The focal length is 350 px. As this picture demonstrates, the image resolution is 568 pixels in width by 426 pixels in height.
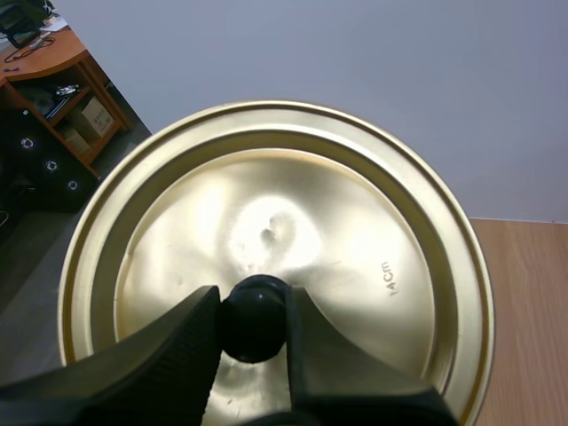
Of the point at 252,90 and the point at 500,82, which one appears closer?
the point at 500,82

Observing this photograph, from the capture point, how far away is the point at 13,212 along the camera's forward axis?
2034 millimetres

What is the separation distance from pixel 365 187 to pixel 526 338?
1.280 ft

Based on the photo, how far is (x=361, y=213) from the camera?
15.6 centimetres

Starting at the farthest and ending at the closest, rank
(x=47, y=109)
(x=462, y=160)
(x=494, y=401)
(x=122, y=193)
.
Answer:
(x=47, y=109), (x=462, y=160), (x=494, y=401), (x=122, y=193)

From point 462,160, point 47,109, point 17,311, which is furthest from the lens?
point 47,109

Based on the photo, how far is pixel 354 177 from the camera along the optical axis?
6.25 inches

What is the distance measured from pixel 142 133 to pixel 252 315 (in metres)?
2.532

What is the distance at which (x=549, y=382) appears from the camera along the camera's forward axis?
378 millimetres

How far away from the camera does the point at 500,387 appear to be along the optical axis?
387mm

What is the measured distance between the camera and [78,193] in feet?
6.688

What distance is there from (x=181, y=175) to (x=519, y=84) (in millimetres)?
352

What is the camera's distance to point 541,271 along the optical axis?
0.453 m

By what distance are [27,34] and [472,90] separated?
250.1 cm

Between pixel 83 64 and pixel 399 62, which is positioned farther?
pixel 83 64

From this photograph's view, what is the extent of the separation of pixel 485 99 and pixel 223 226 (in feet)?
1.118

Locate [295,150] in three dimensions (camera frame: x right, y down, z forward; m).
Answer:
(0.002, -0.029, 0.163)

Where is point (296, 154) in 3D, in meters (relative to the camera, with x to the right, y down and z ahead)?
(0.003, -0.027, 0.163)

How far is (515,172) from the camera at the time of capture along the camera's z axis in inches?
17.31

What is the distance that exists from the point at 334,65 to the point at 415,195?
0.273 m

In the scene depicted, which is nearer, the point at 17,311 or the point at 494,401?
the point at 494,401

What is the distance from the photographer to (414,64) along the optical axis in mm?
352

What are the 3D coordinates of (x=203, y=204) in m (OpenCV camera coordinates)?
(-0.041, -0.004, 0.162)
